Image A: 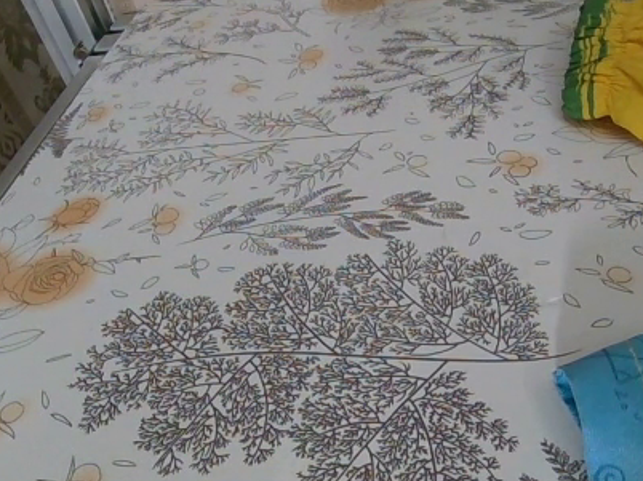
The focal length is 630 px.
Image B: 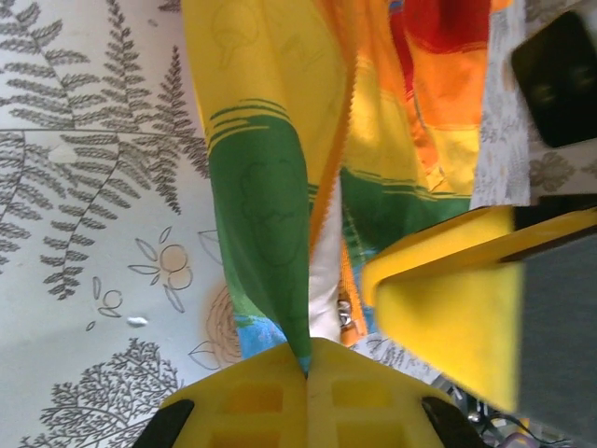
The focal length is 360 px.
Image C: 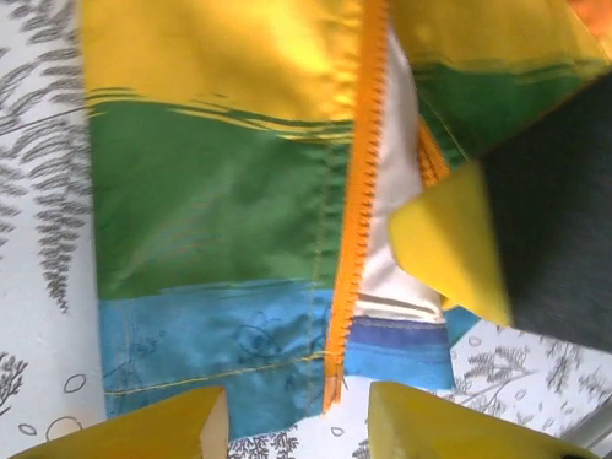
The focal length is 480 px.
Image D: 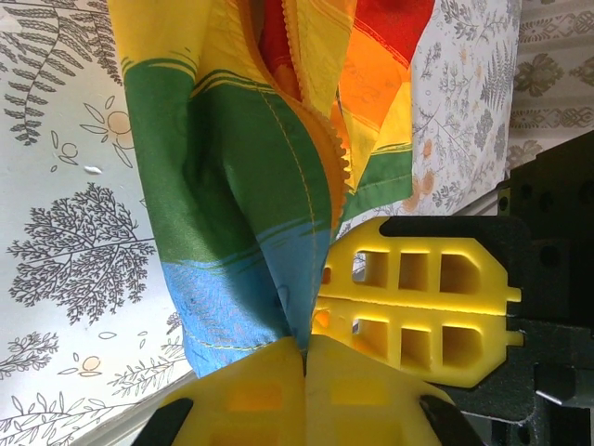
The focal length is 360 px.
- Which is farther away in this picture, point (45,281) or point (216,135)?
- Point (45,281).
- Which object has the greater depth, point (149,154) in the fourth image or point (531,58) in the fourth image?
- Point (531,58) in the fourth image sits farther back.
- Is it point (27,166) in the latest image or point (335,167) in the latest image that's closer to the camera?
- Point (335,167) in the latest image is the nearer one.
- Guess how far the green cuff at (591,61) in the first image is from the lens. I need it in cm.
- The depth is 26.0 cm.
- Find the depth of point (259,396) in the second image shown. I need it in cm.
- Close to 7.3 cm.
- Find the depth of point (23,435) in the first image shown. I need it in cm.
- Around 19.7 cm.
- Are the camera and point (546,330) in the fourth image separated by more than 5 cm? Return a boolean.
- True
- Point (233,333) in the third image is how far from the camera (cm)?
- It's about 14.3 cm away.
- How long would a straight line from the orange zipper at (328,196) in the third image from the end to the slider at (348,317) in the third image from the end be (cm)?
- It comes to 5.7 cm.
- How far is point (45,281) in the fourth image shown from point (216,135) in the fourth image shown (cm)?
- Close to 11.5 cm.
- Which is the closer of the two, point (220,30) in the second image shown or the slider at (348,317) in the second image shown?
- Point (220,30) in the second image shown is nearer the lens.
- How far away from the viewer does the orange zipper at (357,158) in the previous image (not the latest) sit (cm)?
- Close to 15.6 cm.
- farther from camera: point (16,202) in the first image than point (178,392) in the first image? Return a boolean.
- True
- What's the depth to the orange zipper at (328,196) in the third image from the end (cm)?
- The orange zipper at (328,196) in the third image from the end sits about 15.6 cm away.
